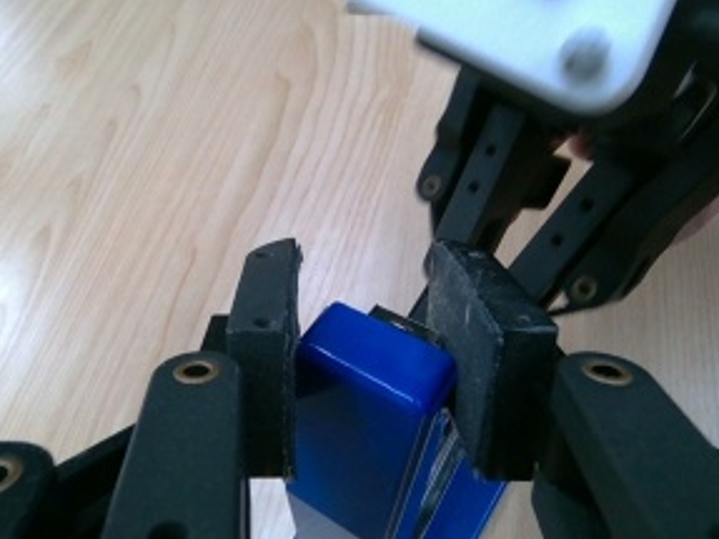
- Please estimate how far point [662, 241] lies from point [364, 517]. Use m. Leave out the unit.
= 0.087
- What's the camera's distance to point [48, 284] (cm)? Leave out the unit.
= 26.2
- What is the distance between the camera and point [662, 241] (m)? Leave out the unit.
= 0.126
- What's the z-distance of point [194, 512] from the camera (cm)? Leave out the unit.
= 4.9
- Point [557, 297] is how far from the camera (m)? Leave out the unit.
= 0.137
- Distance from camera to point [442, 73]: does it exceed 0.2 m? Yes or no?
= yes
